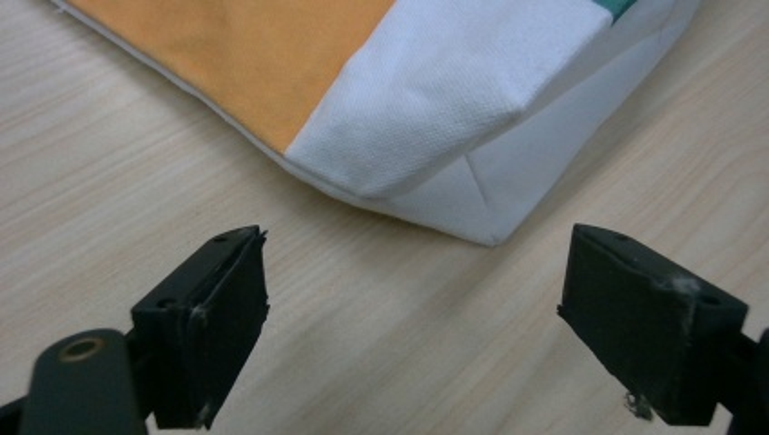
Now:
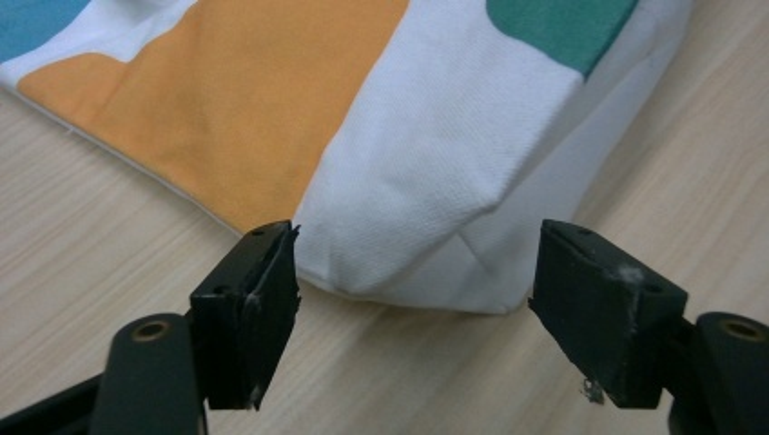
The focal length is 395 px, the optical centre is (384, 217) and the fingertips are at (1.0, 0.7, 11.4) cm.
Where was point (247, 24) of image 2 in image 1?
out of view
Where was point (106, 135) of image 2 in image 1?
[106, 17]
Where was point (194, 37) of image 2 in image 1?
out of view
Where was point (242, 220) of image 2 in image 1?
[252, 117]
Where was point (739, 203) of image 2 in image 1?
[706, 184]
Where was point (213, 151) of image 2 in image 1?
[229, 45]
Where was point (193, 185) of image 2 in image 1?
[202, 78]
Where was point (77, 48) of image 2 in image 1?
out of view
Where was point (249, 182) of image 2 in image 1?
[265, 81]
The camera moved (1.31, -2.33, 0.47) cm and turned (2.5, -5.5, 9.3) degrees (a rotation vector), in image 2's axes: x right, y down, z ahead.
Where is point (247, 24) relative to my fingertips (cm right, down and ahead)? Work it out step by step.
Same point in image 1: out of view, so can't triangulate
Depth ≈ 20.4 cm
Right of the camera = (x - centre x) · depth / focal length = (247 - 384) · 20.4 / 395 = -7.1 cm
Down from the camera = (y - centre y) · depth / focal length = (24 - 217) · 20.4 / 395 = -10.0 cm
Offset = (right, down, depth) - fingertips = (-7.1, -10.0, 20.4) - (1.0, 0.7, 11.4) = (-8.1, -10.7, 9.0) cm
Would closing now pinch that exact spot? no
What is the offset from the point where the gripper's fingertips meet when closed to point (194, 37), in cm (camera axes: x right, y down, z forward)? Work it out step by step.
Same point in image 1: out of view, so can't triangulate
Depth ≈ 21.1 cm
Right of the camera ≈ -10.2 cm
Down from the camera ≈ -9.8 cm
Offset = (right, down, depth) - fingertips = (-10.2, -9.8, 21.1) - (1.0, 0.7, 11.4) = (-11.2, -10.5, 9.7) cm
Would closing now pinch that exact spot? no
